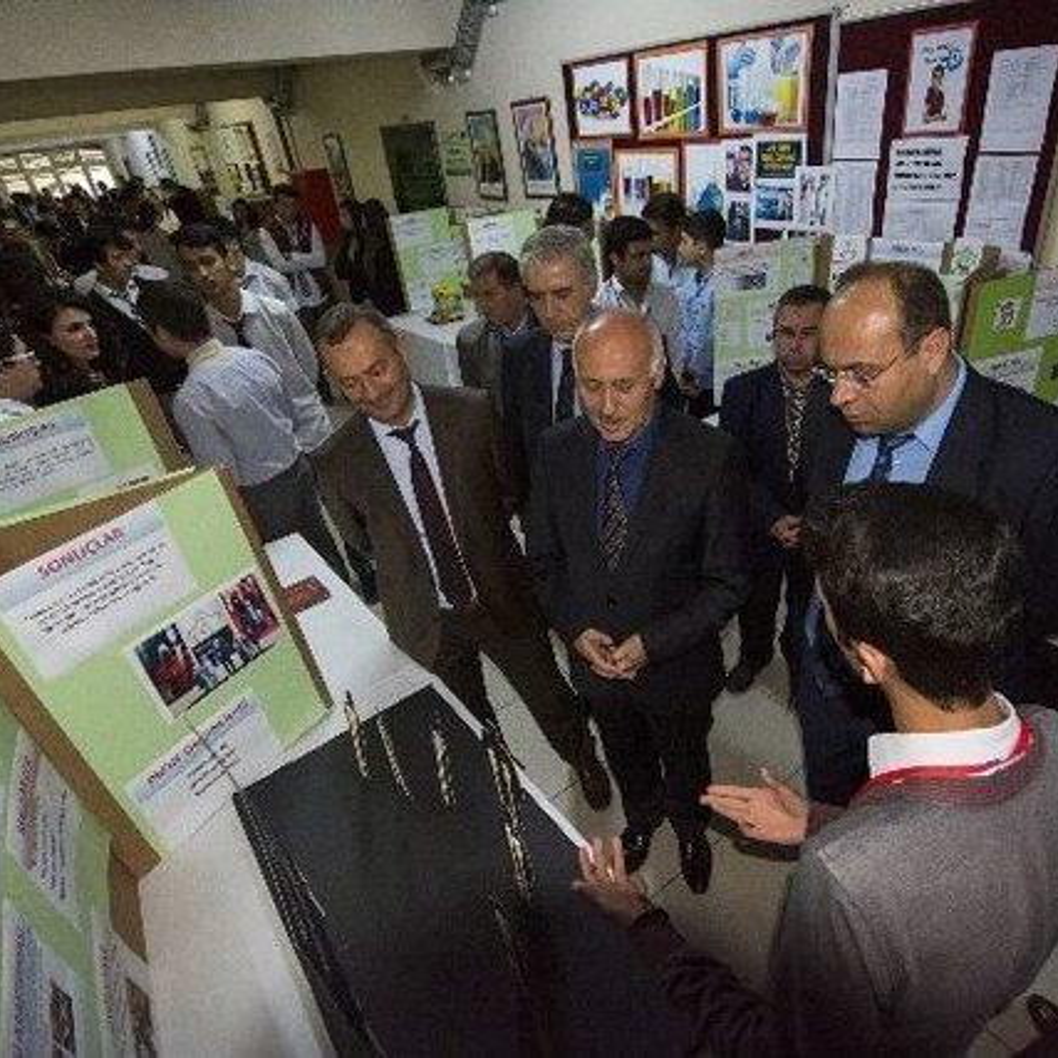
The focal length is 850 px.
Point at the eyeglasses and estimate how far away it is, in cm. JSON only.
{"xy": [856, 372], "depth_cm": 150.3}
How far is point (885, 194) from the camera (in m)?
3.53
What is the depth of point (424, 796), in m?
1.47
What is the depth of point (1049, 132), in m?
2.93
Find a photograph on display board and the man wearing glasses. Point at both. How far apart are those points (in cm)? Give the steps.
Photograph on display board: pixel (764, 80), depth: about 380.5 cm
Man wearing glasses: pixel (945, 452), depth: about 152.3 cm
Difference in the image plane: about 186.6 cm
Depth difference = 380.5 - 152.3 = 228.2 cm
Distance = sqrt(difference in the image plane^2 + depth difference^2) = sqrt(186.6^2 + 228.2^2) = 294.8 cm
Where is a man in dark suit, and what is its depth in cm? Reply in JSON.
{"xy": [642, 578], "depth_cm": 178.1}
